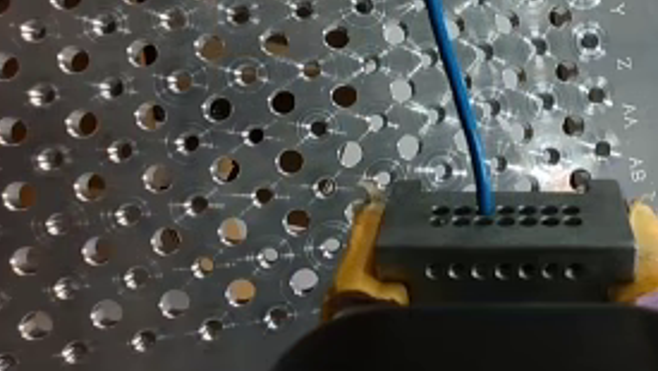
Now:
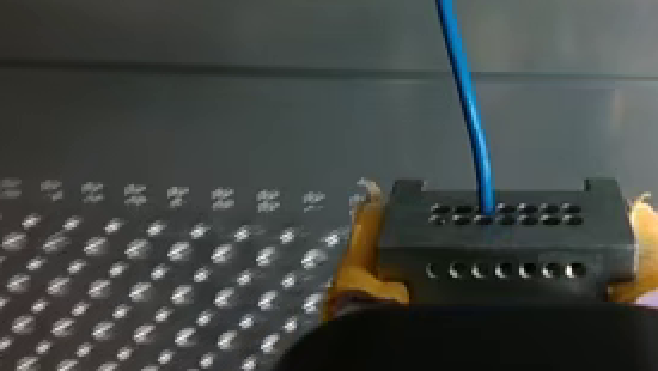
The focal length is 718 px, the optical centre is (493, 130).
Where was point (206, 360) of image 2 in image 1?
out of view
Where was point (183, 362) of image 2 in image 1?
out of view
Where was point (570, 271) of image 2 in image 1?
moved
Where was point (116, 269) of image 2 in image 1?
out of view
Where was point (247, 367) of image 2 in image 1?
out of view
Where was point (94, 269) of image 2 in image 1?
out of view
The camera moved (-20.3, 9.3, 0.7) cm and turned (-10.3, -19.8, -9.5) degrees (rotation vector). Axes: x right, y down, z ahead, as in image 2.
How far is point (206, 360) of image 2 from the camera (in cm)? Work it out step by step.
Same point in image 1: out of view, so can't triangulate
Estimated depth ≈ 32.3 cm
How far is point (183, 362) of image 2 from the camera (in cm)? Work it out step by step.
Same point in image 1: out of view, so can't triangulate
Estimated depth ≈ 32.3 cm
